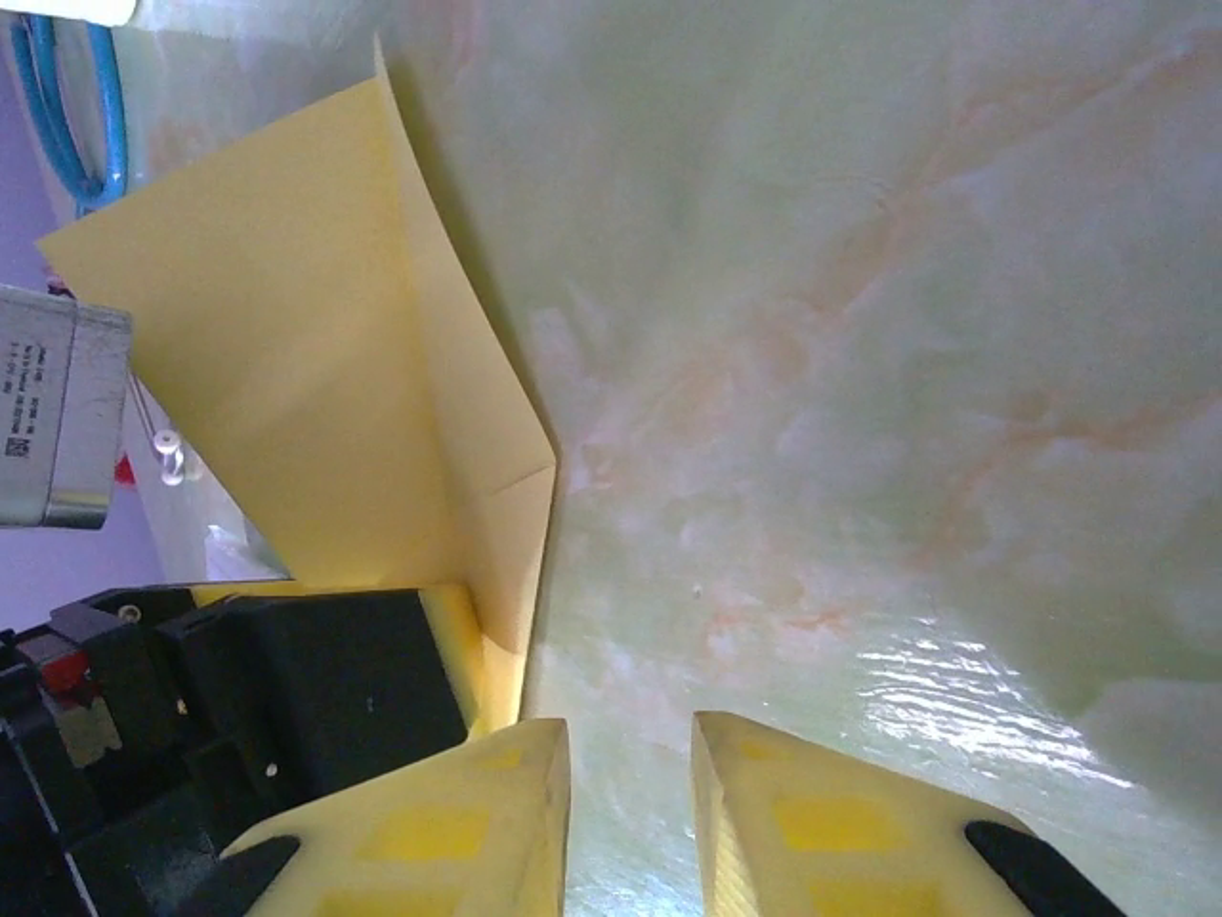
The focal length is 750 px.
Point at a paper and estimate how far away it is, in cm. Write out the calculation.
Position in the image: (319, 352)
Edge pixels: (212, 156), (516, 710)
Size in pixels = √((516 - 212)² + (710 - 156)²) = 632 px
Physical size ≈ 15.2 cm
Distance = focal length · physical size / size in pixels = 750 · 15.2 / 632 = 18.0 cm
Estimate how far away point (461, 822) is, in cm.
7.0
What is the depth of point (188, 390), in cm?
16.8
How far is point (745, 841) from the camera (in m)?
0.06
